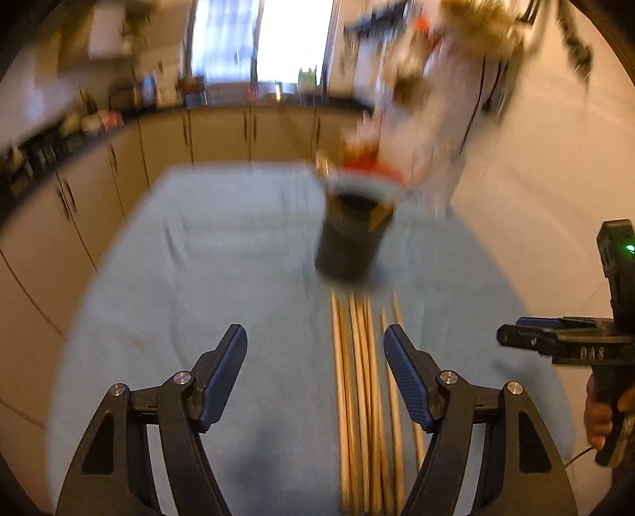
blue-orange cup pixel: not visible
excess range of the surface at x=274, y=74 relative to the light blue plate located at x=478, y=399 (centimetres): not visible
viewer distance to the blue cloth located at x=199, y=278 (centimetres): 27.9
